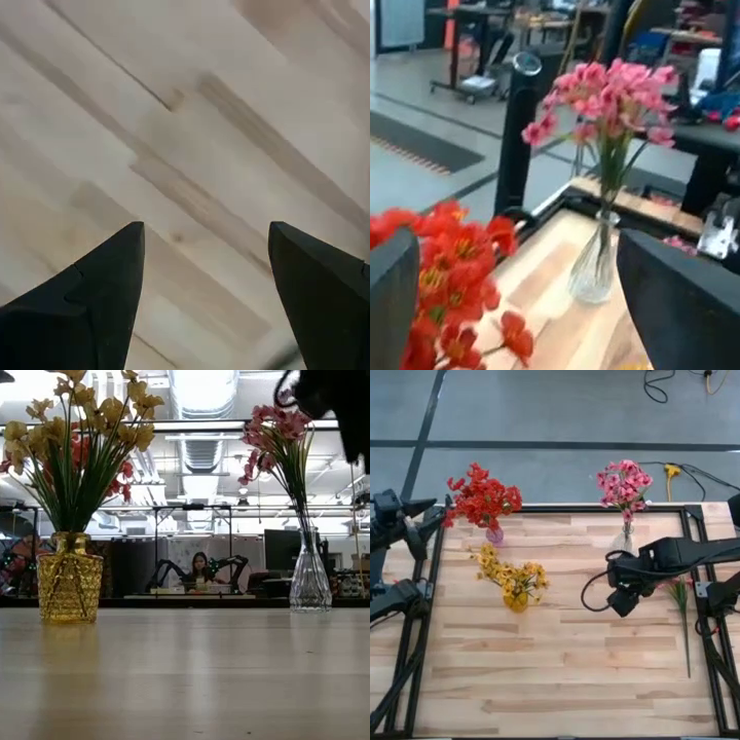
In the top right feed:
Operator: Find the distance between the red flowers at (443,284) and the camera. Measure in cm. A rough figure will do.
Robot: Estimated at 22 cm.
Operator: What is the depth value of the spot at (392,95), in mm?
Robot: Around 4274 mm.
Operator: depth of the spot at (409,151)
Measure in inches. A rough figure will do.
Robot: Looks like 122 in.
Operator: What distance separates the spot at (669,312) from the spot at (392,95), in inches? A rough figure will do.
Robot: It comes to 184 in.
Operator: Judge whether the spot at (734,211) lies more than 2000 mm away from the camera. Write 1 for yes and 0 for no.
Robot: 0
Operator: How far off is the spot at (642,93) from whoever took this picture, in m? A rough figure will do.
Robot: Approximately 0.49 m.
